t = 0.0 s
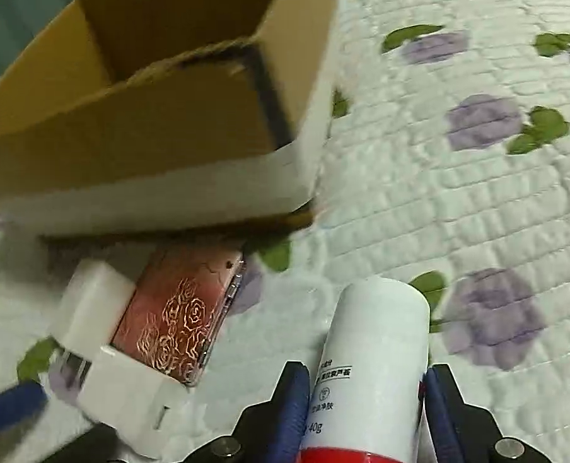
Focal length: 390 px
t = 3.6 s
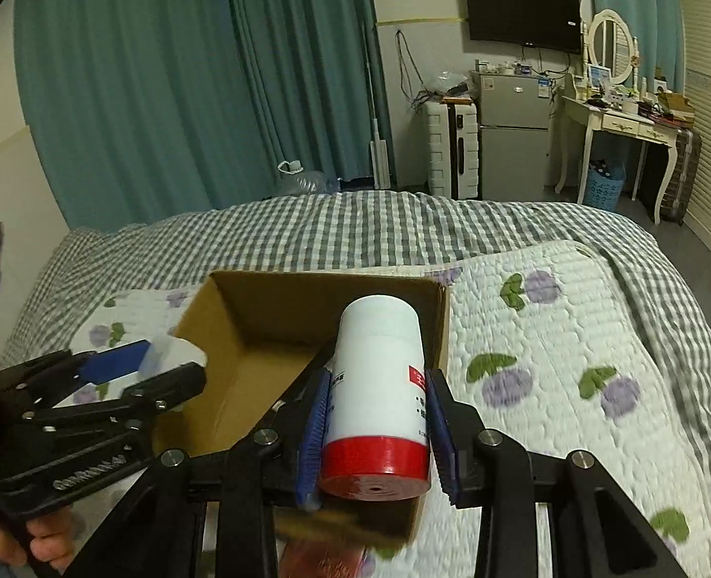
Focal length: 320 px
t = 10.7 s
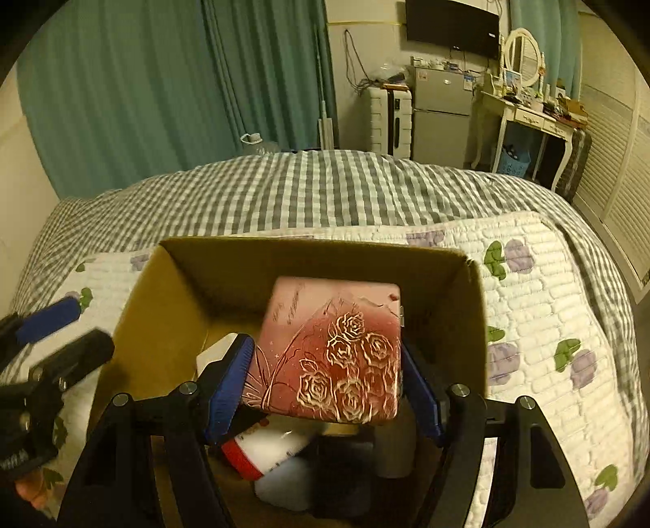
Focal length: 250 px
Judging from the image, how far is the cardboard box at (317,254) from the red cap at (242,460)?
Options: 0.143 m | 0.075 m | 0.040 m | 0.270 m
0.143 m
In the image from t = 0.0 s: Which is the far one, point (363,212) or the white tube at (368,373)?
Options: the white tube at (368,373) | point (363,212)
point (363,212)
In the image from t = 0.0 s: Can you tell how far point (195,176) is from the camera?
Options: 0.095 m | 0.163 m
0.163 m
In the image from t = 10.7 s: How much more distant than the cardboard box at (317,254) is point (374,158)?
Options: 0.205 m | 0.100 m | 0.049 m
0.205 m
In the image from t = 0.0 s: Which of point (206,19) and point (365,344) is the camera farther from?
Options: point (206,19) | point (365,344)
point (206,19)
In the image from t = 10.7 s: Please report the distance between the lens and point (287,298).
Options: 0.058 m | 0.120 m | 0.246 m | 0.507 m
0.120 m
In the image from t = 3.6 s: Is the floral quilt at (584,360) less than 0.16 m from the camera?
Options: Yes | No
No
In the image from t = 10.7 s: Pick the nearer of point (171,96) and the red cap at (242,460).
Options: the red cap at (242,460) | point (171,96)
the red cap at (242,460)
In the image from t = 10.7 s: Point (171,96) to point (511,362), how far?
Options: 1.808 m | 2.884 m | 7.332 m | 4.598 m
1.808 m
